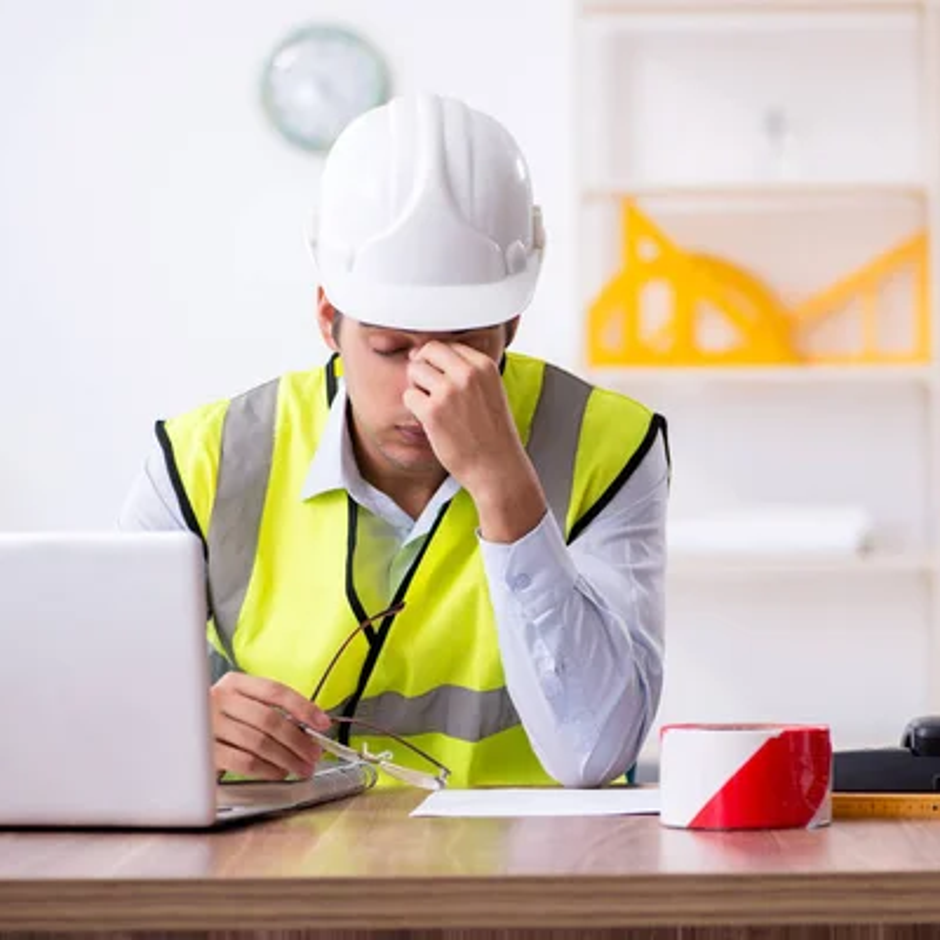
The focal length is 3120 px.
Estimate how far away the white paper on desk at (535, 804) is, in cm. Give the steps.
Endpoints: (417, 804), (659, 801)
Physical size ≈ 21.2 cm
Size in the image = sqrt((659 - 417)^2 + (804 - 801)^2) = 242 px
Distance from the camera = focal length * physical size / size in the image = 3120 * 21.2 / 242 = 273.3 cm
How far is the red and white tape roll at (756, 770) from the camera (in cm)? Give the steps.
Endpoints: (658, 779), (831, 778)
Physical size ≈ 14.3 cm
Size in the image = sqrt((831 - 658)^2 + (779 - 778)^2) = 173 px
Distance from the camera = focal length * physical size / size in the image = 3120 * 14.3 / 173 = 257.9 cm
